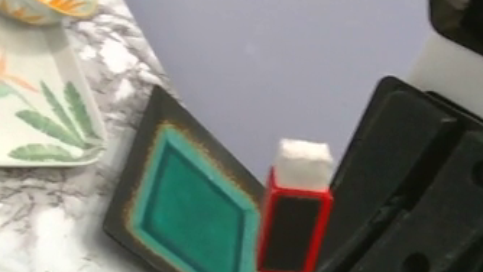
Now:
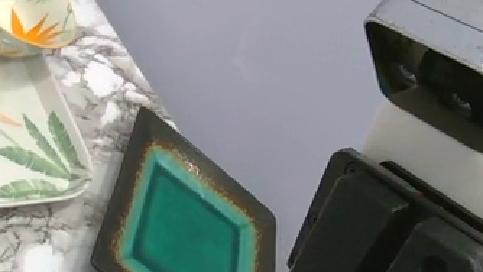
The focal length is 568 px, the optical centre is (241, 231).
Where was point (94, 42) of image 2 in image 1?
[111, 21]
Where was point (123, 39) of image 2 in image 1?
[138, 21]
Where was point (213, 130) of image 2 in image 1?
[222, 116]
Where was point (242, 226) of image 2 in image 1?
[247, 210]
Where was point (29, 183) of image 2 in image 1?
[45, 147]
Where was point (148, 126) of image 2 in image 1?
[161, 105]
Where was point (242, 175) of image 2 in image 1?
[248, 162]
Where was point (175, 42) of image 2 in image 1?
[189, 27]
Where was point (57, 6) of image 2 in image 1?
out of view
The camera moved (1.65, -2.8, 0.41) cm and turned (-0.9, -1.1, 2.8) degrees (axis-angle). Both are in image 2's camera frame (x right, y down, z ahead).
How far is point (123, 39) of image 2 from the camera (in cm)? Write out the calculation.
Match in image 1: (138, 21)
Lens distortion: small
Corrected for the turn = (138, 21) rotated by (0.9, 1.1, -2.8) degrees = (138, 17)
Shift in y = 17 - 39 = -22 px
Pixels from centre = 17 - 231 = -214 px
Depth = (focal length · move down - pixels from centre · move ahead) / shift = (568 · (-2.8) - (-214) · 0.41) / (-22) = (-1590.4 - (-87.74)) / (-22) = -1502.66 / (-22) = 68.3 cm
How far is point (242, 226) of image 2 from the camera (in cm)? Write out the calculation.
Match in image 1: (247, 210)
Lens distortion: small
Corrected for the turn = (247, 210) rotated by (0.9, 1.1, -2.8) degrees = (257, 201)
Shift in y = 201 - 226 = -25 px
Pixels from centre = 201 - 231 = -30 px
Depth = (focal length · move down - pixels from centre · move ahead) / shift = (568 · (-2.8) - (-30) · 0.41) / (-25) = (-1590.4 - (-12.3)) / (-25) = -1578.1 / (-25) = 63.1 cm
